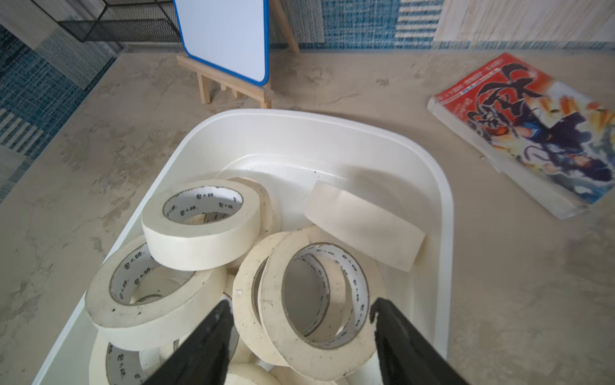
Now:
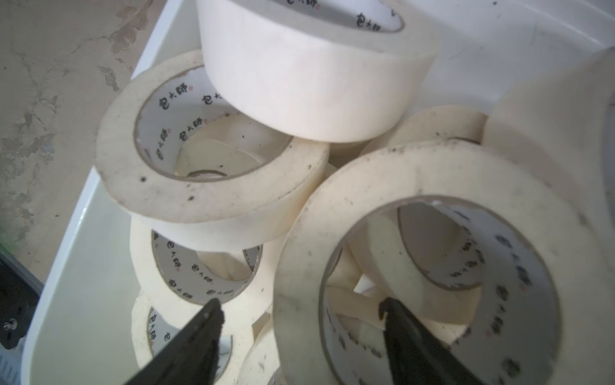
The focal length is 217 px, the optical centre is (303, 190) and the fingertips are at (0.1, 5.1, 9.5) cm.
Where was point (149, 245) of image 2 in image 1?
[104, 359]
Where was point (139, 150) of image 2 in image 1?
[111, 295]
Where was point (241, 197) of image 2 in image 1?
[166, 306]
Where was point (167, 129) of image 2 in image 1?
[127, 280]
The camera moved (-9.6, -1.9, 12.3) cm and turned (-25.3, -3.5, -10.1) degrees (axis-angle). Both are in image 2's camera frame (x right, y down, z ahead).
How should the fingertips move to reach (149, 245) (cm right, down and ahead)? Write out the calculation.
In image 1: (104, 359)
Lens distortion: small, but non-square pixels can throw off triangulation
Depth by eye ≈ 14.9 cm
Right of the camera ≈ -10.7 cm
Down from the camera ≈ 3.5 cm
Offset = (right, down, depth) - fingertips = (-10.7, 3.5, 14.9) - (0.1, 5.1, 9.5) = (-10.8, -1.6, 5.4) cm
Is that point where the fingertips would close? no
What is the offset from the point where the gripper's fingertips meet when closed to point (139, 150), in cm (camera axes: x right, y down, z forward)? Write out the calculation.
In image 1: (111, 295)
Lens distortion: small, but non-square pixels can throw off triangulation
Depth by eye ≈ 10.0 cm
Right of the camera ≈ -7.6 cm
Down from the camera ≈ -1.7 cm
Offset = (right, down, depth) - fingertips = (-7.6, -1.7, 10.0) - (0.1, 5.1, 9.5) = (-7.7, -6.8, 0.5) cm
Is that point where the fingertips would close? no
